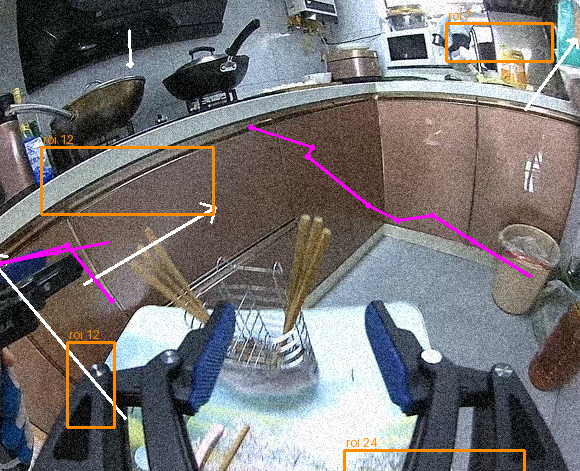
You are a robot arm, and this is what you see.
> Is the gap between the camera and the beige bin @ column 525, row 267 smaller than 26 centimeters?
no
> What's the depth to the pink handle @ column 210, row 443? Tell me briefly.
25.4 centimeters or so.
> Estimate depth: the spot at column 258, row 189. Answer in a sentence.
I'd say 70.8 centimeters.
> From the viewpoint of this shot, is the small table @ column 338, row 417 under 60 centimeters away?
yes
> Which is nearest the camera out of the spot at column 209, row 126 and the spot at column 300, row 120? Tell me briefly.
Closer: the spot at column 209, row 126
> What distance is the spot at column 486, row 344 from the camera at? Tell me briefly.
68.3 centimeters from the camera.
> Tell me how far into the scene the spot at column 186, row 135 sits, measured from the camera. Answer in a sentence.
The depth is 51.8 centimeters.
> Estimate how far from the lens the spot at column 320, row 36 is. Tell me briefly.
137.0 centimeters from the camera.
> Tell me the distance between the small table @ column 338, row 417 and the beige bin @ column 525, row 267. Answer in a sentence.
I get 81.5 centimeters.
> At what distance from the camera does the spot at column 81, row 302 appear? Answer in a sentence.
It's roughly 43.0 centimeters from the lens.
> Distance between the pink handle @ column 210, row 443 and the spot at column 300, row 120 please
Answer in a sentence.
The distance is about 80.8 centimeters.
